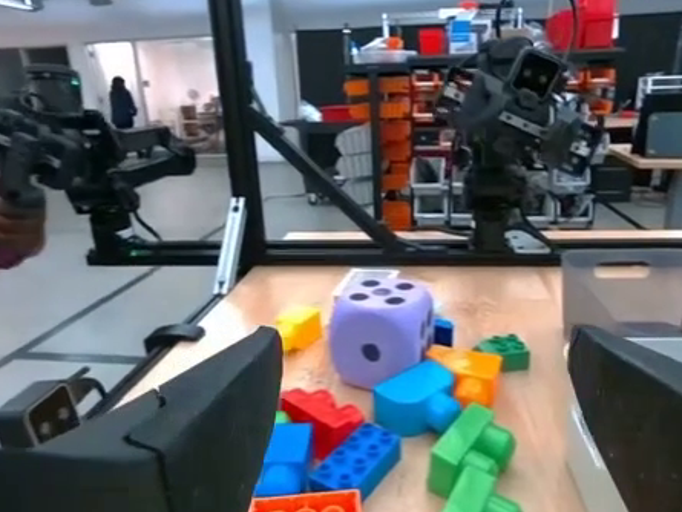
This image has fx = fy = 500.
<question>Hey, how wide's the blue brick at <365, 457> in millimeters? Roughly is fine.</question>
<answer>34</answer>
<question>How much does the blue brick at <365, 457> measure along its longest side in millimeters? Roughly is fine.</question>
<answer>57</answer>
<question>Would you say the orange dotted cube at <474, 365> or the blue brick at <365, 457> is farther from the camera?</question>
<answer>orange dotted cube</answer>
